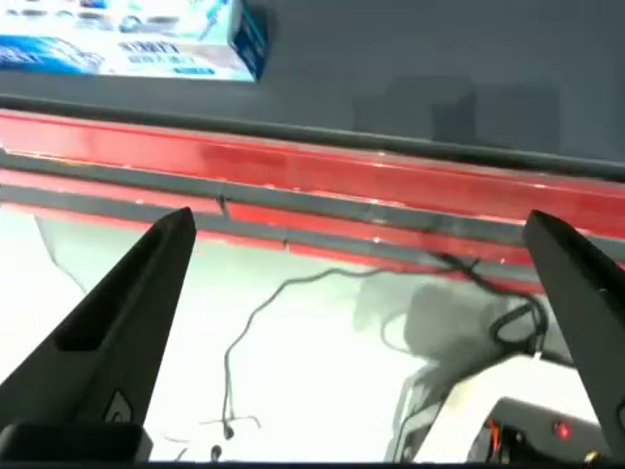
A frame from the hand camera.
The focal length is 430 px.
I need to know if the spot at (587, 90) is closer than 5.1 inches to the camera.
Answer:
nope
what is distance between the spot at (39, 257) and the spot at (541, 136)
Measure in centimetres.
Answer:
The distance is about 130.8 centimetres.
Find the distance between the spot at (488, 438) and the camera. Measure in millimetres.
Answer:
Close to 826 millimetres.
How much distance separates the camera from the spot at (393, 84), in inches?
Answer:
Estimated at 8.8 inches.
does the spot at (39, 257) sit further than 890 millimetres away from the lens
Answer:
yep
